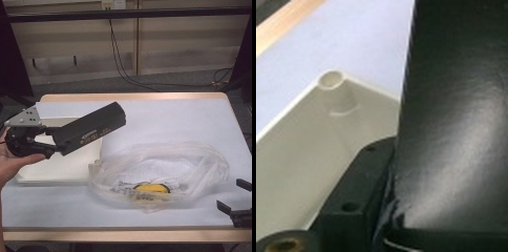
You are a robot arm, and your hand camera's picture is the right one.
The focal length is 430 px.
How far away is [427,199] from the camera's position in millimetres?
82

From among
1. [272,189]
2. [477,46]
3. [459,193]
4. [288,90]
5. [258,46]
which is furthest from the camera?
[258,46]

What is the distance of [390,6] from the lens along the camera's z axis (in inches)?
18.39

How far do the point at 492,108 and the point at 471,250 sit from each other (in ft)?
0.102

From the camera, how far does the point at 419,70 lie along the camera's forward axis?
0.332 ft

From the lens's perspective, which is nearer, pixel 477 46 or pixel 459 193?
pixel 459 193

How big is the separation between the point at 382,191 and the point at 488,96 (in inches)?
1.22

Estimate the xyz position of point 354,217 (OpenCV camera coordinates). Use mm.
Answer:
(-4, 15, 74)

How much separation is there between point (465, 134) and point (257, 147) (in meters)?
0.211

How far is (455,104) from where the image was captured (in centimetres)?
9.3

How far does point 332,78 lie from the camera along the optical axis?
301mm

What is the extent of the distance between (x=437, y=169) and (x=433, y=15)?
0.166 ft

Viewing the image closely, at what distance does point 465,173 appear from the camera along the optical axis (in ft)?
0.274

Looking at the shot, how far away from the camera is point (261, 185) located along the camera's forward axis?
0.952 feet

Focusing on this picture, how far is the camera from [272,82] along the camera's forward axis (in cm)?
43.3

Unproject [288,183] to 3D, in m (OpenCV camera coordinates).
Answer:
(-0.061, 0.039, 0.306)

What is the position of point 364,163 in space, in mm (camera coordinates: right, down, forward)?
(-3, 8, 94)

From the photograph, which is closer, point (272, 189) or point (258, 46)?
point (272, 189)

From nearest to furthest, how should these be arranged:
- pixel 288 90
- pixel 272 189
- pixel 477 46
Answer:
pixel 477 46, pixel 272 189, pixel 288 90

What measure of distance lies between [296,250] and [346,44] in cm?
38.6

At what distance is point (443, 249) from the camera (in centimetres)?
7.8
